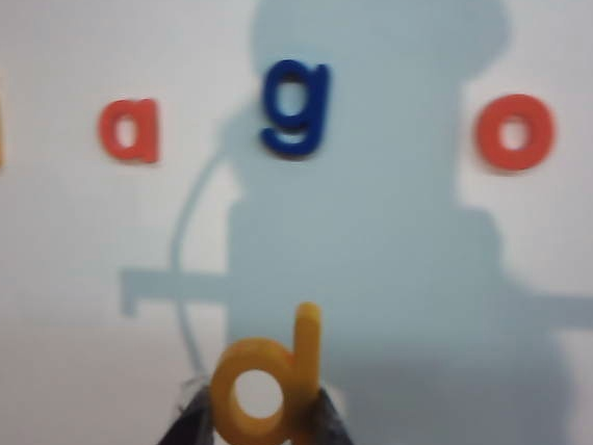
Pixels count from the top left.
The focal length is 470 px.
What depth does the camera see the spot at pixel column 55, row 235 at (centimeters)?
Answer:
About 18.9 cm.
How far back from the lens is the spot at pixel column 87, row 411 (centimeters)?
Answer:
Its depth is about 20.1 cm.
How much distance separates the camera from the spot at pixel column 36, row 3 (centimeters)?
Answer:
Somewhere near 17.3 cm.
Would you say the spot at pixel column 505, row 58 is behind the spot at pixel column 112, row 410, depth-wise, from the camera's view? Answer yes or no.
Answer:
no
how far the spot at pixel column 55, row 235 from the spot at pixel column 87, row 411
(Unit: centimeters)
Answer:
That's roughly 7.5 cm.
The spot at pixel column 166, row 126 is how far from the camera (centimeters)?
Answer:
Estimated at 17.4 cm.
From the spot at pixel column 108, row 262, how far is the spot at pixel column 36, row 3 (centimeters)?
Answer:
Estimated: 9.9 cm.
